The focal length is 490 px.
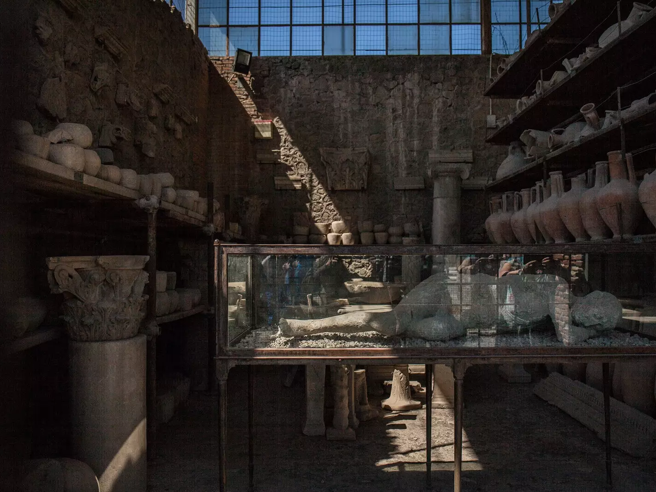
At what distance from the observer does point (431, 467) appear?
4.21 metres

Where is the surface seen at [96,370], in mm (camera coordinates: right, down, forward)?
(-1652, 890, 3543)

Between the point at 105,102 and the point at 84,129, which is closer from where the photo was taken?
the point at 84,129

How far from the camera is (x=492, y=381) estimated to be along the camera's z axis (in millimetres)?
6759

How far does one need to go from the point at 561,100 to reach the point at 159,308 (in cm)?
541

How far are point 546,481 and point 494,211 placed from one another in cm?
478

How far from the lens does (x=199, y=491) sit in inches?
150

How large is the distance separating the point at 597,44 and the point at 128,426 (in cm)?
631

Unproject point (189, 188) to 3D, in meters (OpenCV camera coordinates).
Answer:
(-2.67, -1.11, 9.48)

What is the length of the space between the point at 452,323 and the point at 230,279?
4.57ft

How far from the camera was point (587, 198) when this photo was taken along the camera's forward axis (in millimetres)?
4570

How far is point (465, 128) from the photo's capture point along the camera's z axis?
10.8 metres

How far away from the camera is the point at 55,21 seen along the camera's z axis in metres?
4.93

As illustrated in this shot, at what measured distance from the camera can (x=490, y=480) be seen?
388cm

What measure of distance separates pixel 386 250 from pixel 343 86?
8.94 metres

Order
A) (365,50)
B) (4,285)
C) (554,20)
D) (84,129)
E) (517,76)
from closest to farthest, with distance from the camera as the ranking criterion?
(4,285) < (84,129) < (554,20) < (517,76) < (365,50)

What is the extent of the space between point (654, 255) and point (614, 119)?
2133mm

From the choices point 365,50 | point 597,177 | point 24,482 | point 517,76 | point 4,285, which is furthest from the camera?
point 365,50

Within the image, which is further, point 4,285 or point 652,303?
point 652,303

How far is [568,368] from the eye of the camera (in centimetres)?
573

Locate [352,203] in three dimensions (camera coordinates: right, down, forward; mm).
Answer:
(542, -946, 10918)

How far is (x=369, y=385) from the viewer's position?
249 inches

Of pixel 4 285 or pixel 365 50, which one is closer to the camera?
pixel 4 285
